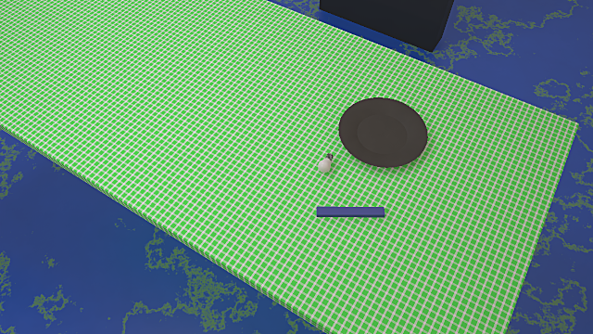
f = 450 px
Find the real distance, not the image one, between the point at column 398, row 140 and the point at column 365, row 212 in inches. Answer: 7.5
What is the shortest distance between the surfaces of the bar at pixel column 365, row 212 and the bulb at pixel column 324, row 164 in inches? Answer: 3.0
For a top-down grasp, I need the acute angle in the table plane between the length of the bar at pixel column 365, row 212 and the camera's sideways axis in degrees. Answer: 1
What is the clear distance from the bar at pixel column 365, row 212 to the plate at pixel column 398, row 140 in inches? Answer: 3.4
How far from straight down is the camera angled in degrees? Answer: 34
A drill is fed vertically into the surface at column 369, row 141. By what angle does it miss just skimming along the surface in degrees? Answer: 90
